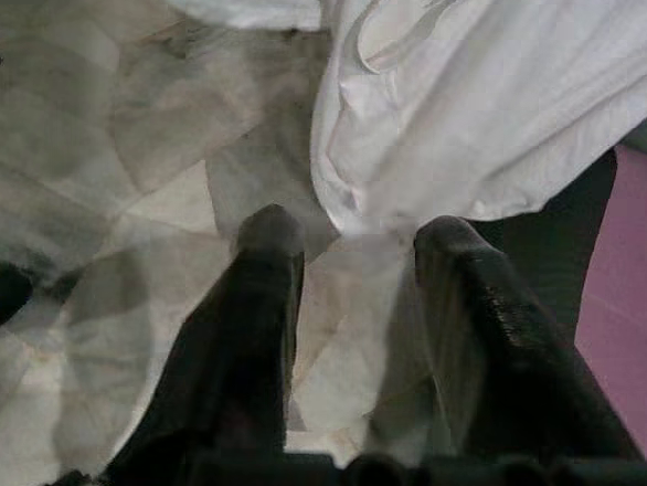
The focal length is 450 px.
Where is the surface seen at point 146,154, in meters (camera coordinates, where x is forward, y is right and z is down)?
(0.805, -0.319, -0.160)

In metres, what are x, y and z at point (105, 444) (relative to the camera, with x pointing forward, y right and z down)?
(0.644, -0.308, 0.284)

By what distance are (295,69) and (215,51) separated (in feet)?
0.574

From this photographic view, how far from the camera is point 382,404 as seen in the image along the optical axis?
80.6 cm

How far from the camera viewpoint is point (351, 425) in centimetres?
77.8

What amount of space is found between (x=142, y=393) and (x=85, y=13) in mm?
735

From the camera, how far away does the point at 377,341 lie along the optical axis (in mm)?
837

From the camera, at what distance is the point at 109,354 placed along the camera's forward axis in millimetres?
673

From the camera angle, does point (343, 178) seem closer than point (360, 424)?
Yes

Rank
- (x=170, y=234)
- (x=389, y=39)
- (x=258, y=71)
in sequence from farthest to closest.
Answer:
1. (x=258, y=71)
2. (x=170, y=234)
3. (x=389, y=39)

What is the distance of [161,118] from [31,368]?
0.470m

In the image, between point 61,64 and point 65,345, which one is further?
point 61,64

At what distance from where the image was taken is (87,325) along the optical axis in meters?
0.675

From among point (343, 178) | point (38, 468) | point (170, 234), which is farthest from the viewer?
point (170, 234)

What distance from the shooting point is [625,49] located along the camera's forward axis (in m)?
0.268

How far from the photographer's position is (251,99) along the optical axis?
923mm

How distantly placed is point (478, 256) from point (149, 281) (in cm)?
71.7

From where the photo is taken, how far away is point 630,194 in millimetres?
554

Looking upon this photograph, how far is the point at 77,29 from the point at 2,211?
0.406 meters

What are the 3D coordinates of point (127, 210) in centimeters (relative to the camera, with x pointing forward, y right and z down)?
(75.2, -32.8, -5.5)

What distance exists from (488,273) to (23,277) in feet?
2.443

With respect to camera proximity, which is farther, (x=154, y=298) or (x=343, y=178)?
(x=154, y=298)

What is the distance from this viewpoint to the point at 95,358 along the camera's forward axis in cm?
66.6
